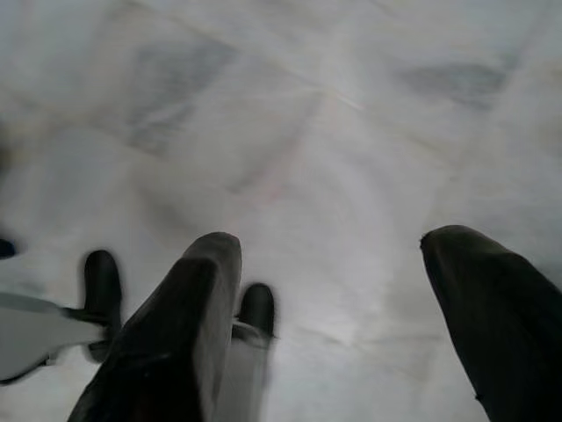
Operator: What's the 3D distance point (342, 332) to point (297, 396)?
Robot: 5.4 inches
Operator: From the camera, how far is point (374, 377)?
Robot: 24.6 inches
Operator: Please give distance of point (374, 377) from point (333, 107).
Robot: 19.1 inches
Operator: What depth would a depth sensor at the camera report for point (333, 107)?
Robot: 24.6 inches
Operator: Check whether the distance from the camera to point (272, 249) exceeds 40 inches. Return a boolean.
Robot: false
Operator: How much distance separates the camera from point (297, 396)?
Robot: 24.5 inches
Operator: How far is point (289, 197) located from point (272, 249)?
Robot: 3.8 inches
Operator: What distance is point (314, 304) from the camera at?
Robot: 24.5 inches
